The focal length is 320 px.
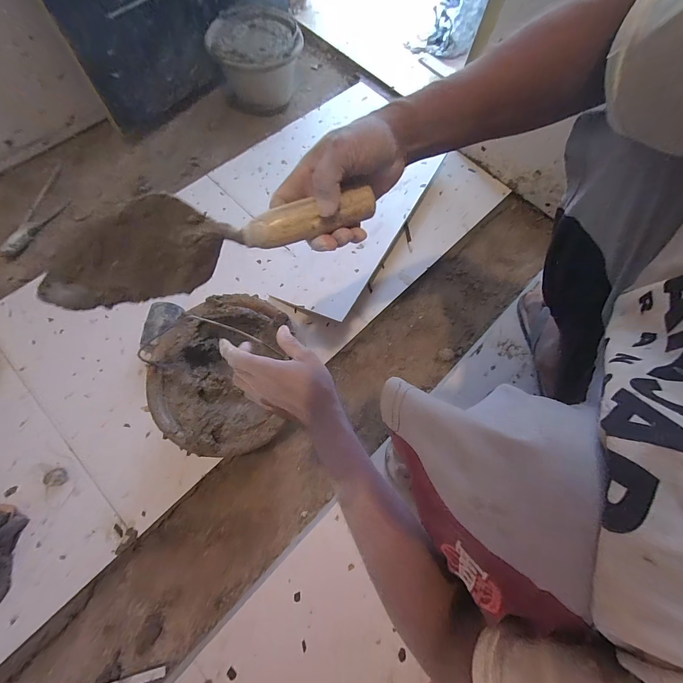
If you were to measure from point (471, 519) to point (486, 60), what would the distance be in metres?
0.355

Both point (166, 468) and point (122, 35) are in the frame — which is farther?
point (122, 35)

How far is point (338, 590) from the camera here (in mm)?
513

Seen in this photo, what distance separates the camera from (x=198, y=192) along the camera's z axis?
838mm

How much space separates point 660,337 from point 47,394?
2.955 ft

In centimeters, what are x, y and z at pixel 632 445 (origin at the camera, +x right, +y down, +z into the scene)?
(13.3, 4.8, 14.5)

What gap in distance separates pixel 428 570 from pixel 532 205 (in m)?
0.956

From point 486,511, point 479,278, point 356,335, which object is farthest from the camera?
point 479,278

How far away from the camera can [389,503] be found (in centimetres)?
32.4

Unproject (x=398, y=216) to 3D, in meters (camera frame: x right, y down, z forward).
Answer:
(0.136, -0.297, 0.754)

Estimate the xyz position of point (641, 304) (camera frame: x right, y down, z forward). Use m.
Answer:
(0.209, -0.026, 0.220)

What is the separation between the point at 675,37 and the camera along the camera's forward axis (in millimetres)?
205

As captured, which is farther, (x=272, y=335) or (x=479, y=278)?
(x=479, y=278)

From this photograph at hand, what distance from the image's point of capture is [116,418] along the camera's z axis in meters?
0.624

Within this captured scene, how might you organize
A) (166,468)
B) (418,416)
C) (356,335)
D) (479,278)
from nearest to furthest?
(418,416), (166,468), (356,335), (479,278)

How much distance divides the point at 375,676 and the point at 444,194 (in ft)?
3.382

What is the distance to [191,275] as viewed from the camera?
12.37 inches

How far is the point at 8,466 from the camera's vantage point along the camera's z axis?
58.2 centimetres

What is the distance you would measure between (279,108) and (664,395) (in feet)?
3.976

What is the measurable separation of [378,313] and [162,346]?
456 millimetres

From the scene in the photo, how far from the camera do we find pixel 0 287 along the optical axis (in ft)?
2.502

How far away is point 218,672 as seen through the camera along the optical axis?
46.6 centimetres

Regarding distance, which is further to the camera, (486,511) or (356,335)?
(356,335)
